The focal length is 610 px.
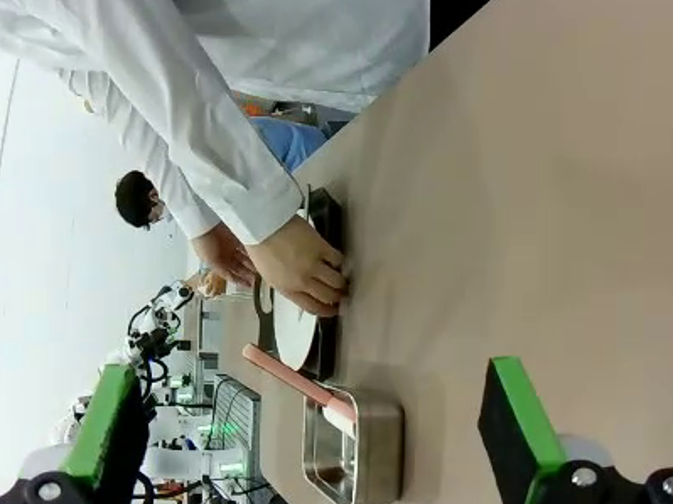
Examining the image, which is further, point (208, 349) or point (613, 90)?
point (208, 349)

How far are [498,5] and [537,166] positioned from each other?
0.16 meters

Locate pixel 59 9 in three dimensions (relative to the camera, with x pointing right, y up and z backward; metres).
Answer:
(-0.303, 0.263, -0.587)

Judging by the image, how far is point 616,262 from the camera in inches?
13.97

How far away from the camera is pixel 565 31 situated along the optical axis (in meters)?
0.41

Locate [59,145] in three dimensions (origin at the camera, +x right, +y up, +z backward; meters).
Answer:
(-1.906, 0.717, -3.890)

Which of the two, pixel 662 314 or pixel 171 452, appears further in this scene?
pixel 171 452

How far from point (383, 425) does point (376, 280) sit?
7.32 inches

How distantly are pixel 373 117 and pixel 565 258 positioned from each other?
41.7cm

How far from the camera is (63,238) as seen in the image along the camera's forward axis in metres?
3.85

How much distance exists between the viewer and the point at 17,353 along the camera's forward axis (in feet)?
11.98

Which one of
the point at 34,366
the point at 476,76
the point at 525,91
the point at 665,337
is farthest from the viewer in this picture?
the point at 34,366

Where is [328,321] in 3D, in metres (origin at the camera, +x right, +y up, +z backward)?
(-0.011, -0.093, -0.825)

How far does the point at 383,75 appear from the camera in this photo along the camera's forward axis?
2.573 ft

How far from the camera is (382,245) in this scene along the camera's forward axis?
0.71 metres

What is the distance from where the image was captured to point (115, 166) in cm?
403.8

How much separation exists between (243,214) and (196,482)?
1822 millimetres

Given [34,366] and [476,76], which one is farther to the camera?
[34,366]

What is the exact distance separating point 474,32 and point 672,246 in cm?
30.6

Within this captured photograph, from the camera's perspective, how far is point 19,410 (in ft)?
11.85

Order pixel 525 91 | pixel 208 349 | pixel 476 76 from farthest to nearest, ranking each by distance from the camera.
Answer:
pixel 208 349 > pixel 476 76 > pixel 525 91

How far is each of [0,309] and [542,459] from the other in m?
4.21

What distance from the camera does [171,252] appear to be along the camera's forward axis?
13.624 ft
